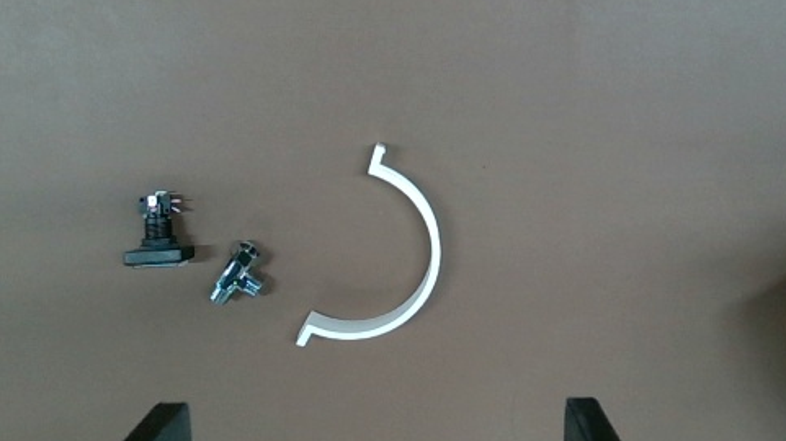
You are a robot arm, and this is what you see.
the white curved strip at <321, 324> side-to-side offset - 0.082 m left
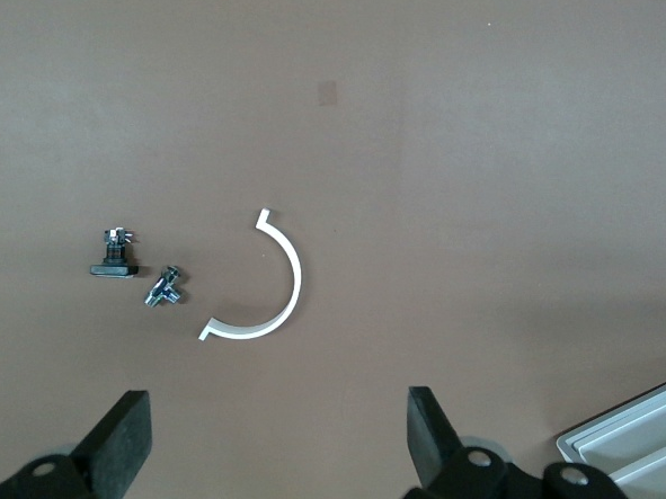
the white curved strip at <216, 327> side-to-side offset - 0.114 m left
